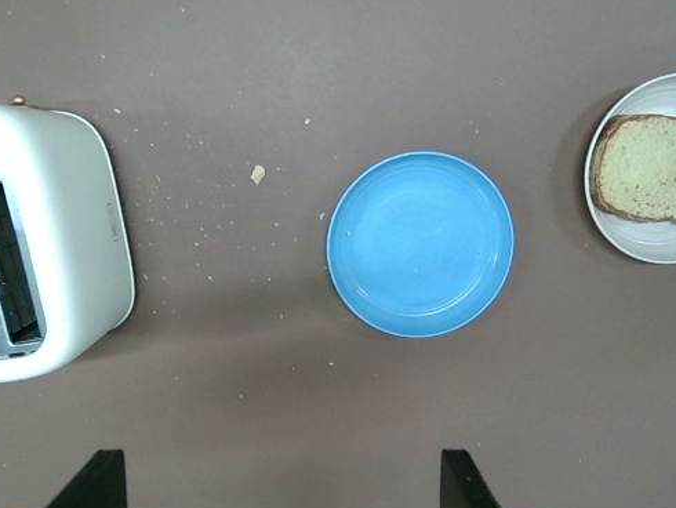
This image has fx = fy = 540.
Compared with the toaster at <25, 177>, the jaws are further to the right in the image.
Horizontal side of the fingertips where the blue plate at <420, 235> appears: right
